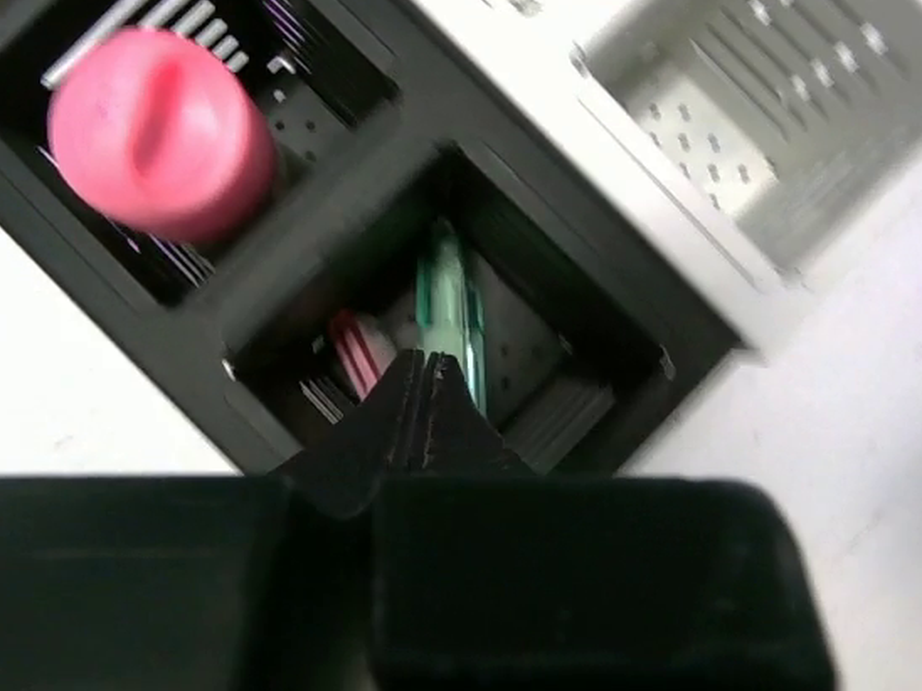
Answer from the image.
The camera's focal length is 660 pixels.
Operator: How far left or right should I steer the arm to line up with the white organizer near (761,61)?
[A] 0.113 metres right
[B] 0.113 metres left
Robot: [A]
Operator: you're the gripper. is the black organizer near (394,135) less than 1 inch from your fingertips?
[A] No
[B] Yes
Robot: [A]
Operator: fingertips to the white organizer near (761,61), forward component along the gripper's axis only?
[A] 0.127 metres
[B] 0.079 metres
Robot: [A]
